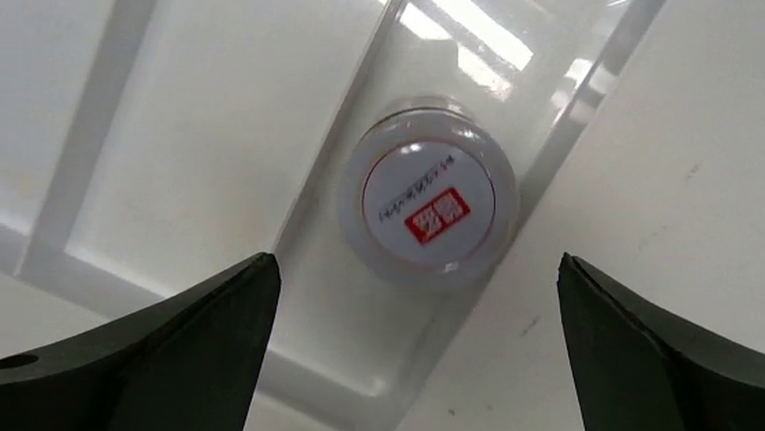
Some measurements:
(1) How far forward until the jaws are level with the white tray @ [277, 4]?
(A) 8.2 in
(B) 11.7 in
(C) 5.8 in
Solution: C
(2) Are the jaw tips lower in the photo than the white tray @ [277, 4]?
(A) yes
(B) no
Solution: A
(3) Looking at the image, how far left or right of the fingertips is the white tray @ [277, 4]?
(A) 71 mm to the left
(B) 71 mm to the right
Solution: A
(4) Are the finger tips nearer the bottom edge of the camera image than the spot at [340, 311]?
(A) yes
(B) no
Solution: B
